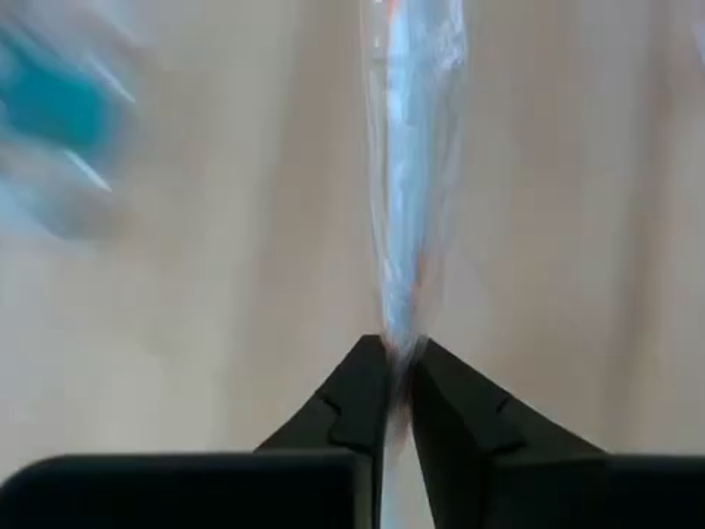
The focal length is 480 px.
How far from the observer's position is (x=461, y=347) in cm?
20.9

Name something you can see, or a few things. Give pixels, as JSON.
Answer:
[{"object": "slim wrapped toothbrush", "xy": [413, 191]}]

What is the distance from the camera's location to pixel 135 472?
0.04m

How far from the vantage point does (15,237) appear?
36.4 centimetres

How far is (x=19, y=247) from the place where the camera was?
1.182ft

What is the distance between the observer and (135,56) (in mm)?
334

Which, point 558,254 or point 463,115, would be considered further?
point 463,115

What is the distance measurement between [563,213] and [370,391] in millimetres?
154

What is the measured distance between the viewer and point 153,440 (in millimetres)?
276

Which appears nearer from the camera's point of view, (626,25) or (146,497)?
(146,497)

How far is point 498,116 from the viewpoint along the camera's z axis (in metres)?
0.22

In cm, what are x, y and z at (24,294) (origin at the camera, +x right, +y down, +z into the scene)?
(-24.4, 2.2, 35.0)

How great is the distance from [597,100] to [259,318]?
19.0cm

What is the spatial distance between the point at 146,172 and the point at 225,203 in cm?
7.4

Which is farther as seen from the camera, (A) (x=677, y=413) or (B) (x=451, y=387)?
(A) (x=677, y=413)

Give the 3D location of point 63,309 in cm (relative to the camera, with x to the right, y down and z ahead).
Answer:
(-20.1, 3.1, 32.8)

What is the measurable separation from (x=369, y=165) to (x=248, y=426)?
150 millimetres

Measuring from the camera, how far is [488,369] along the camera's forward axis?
0.665ft
